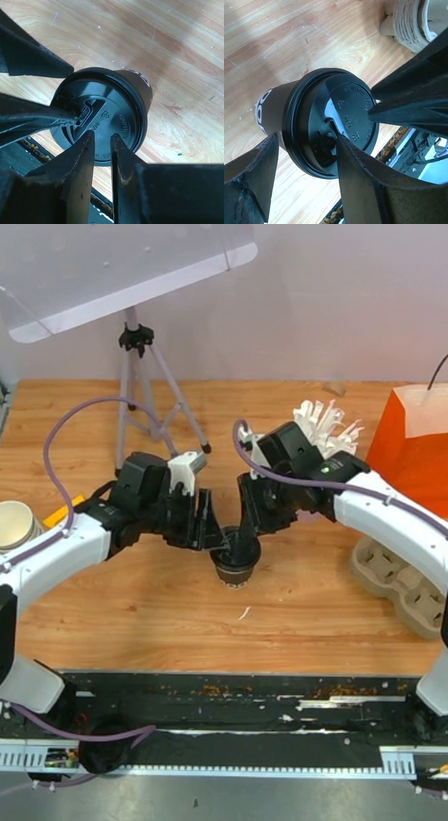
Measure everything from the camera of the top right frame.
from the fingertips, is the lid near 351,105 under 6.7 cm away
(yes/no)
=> Yes.
